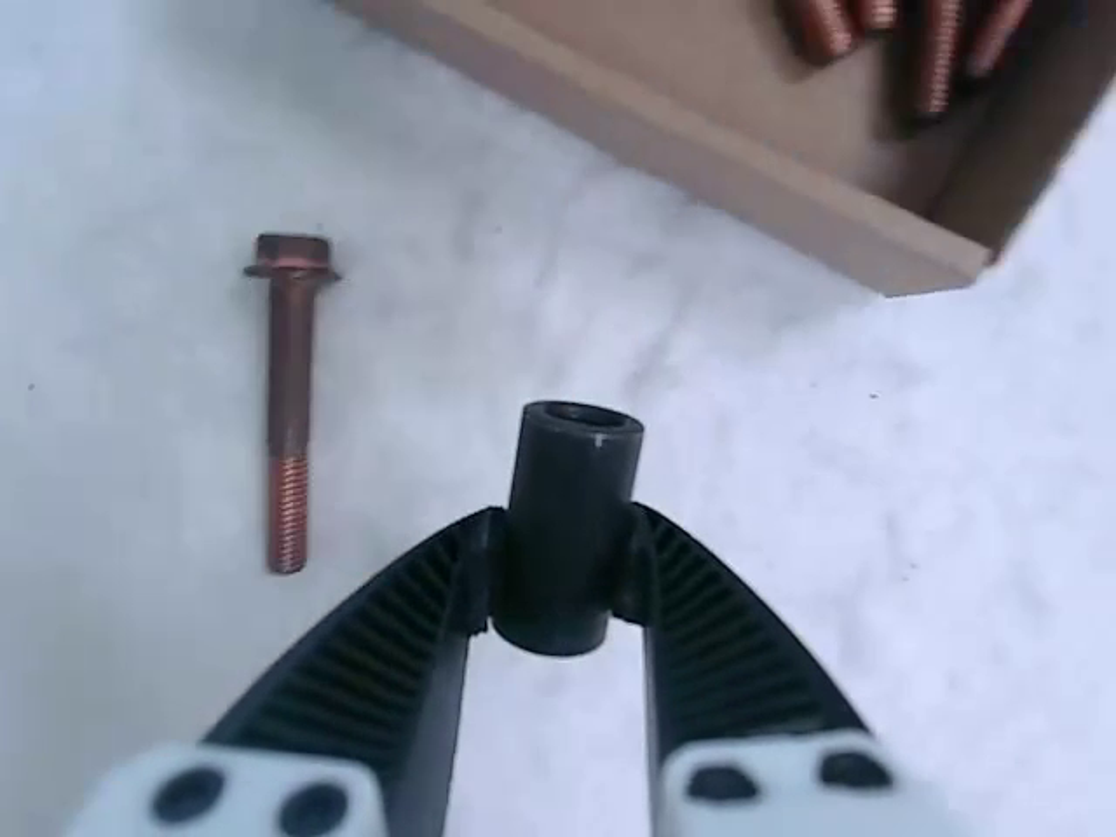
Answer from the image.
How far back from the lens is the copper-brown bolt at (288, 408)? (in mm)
172 millimeters or so.
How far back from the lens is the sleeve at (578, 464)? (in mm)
115 millimeters or so.
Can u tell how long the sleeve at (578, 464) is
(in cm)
It comes to about 4.0 centimeters.
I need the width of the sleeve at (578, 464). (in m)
Maybe 0.018 meters.
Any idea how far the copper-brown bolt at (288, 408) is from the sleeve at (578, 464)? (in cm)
Around 8.5 centimeters.
